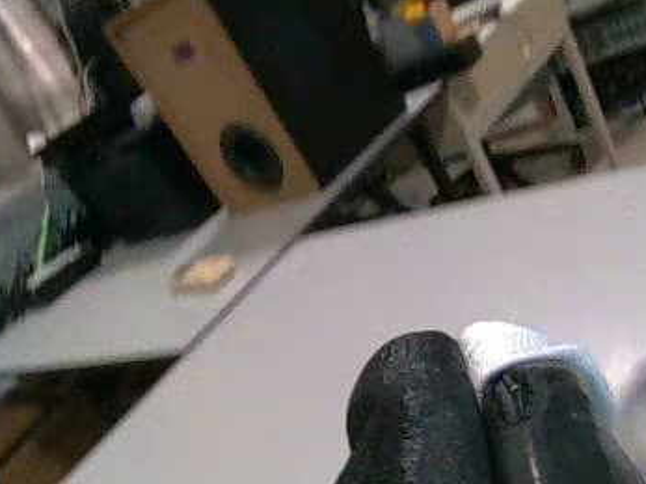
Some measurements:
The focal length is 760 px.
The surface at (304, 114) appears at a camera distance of 1.04 m.
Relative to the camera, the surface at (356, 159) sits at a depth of 1.09 m.
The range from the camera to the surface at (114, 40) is 1.11 m.
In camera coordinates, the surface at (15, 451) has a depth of 1.27 m.
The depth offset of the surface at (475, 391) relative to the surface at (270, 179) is -1.01 m.
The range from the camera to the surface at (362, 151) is 1.10 m.
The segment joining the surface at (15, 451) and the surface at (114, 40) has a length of 0.68 m.
